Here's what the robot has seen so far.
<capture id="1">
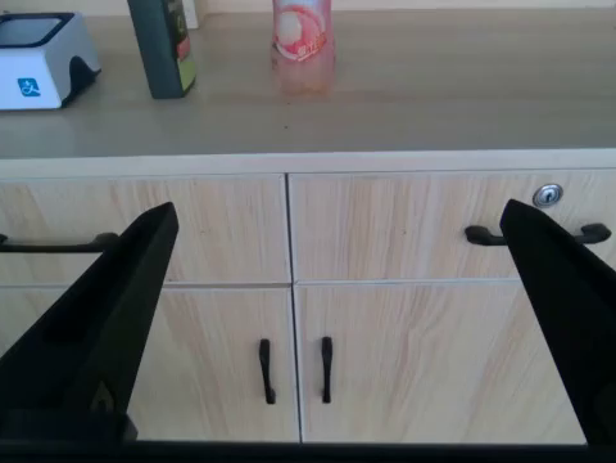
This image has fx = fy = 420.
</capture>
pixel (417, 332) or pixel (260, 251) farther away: pixel (417, 332)
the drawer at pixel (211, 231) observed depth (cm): 39
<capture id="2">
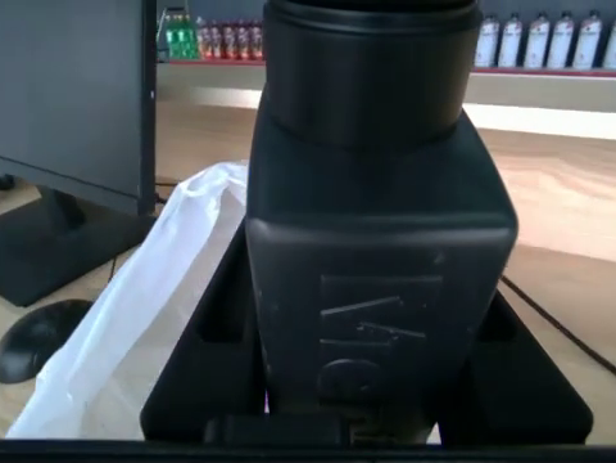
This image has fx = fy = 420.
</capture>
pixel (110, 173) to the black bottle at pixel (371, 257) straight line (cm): 34
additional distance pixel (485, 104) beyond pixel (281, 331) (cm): 26
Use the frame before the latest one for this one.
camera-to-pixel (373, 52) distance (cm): 51
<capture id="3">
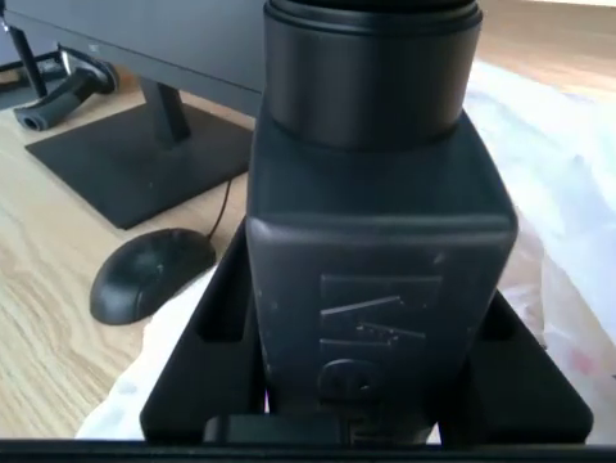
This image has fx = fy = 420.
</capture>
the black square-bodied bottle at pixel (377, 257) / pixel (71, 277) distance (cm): 31
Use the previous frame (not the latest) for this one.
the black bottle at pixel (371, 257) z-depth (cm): 5
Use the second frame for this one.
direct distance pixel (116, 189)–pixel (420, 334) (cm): 33
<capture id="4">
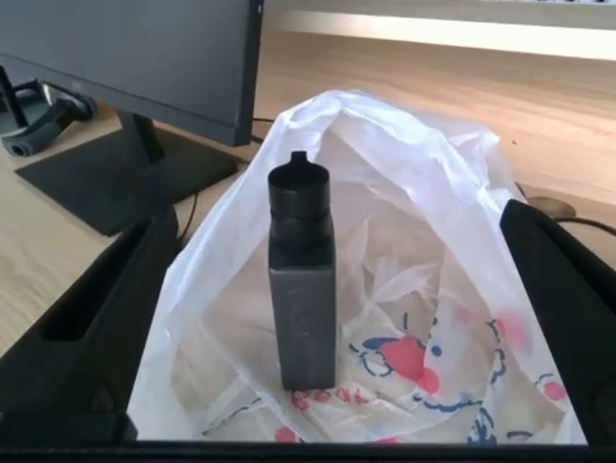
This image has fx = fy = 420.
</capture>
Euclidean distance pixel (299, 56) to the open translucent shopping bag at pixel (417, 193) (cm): 30
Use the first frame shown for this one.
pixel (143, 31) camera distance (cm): 39
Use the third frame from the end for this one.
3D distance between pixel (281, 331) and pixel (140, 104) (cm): 29
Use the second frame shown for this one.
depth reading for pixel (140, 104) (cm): 31
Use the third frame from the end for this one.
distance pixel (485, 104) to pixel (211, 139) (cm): 37
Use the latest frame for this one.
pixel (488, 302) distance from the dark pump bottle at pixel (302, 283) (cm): 14
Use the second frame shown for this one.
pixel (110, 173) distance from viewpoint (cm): 34
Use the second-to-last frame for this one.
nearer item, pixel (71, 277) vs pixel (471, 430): pixel (471, 430)
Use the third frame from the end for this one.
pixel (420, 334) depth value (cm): 6
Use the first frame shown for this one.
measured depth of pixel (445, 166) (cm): 34
